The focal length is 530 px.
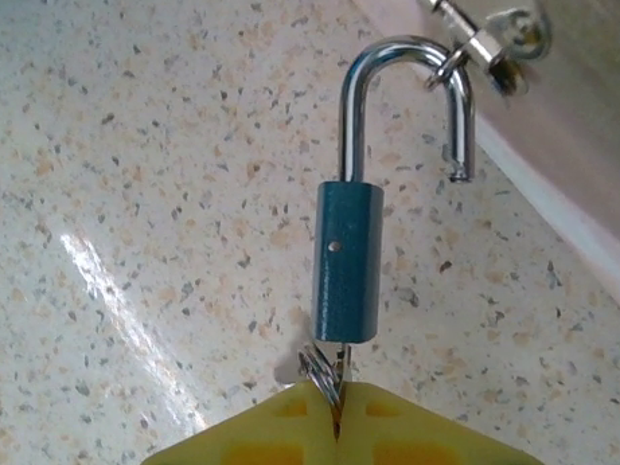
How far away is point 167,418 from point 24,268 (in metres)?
0.061

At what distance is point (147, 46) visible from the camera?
153 millimetres

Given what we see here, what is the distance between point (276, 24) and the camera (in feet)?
0.477

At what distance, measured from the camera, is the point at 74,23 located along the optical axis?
0.158m

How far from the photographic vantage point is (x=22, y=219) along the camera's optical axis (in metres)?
0.158

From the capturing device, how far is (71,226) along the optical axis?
0.154 metres

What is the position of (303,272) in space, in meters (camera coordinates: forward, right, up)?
(0.140, -0.002, -0.010)

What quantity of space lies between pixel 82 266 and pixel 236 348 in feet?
0.167

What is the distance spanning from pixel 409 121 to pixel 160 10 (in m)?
0.080

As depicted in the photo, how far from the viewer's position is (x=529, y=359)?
12.8 cm

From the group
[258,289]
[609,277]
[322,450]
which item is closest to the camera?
[322,450]

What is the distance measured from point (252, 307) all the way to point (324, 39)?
75mm

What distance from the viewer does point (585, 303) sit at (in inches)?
4.96

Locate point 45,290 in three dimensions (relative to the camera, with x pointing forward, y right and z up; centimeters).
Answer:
(15.5, -7.7, -1.7)

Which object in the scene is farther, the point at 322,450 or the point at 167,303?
the point at 167,303

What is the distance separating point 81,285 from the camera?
153mm

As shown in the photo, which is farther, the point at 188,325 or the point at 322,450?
the point at 188,325

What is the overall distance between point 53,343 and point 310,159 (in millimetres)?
90

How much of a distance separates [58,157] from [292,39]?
0.077m

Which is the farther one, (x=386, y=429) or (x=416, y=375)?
(x=416, y=375)

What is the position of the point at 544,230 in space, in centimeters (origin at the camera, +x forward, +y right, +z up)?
(12.9, 5.8, 0.0)

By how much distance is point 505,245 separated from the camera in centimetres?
13.0

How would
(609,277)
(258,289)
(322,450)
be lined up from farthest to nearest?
1. (258,289)
2. (609,277)
3. (322,450)
